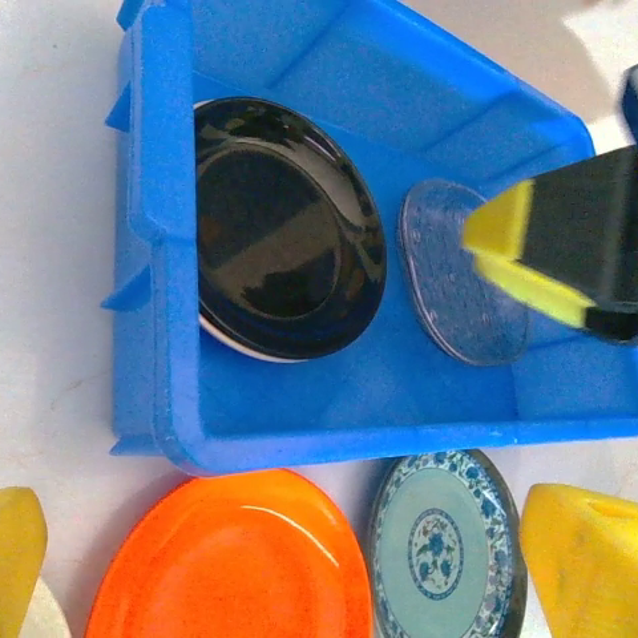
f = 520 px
Of the two objects the black plate at (291, 238) and the orange plate at (243, 554), the farther one from the fingertips is the black plate.
In this photo, the way the orange plate at (243, 554) must go, left or right, to reach the blue plastic bin at (412, 103) is right.
In this shot, the vertical image direction of the orange plate at (243, 554) with respect to the blue plastic bin at (412, 103) is down.
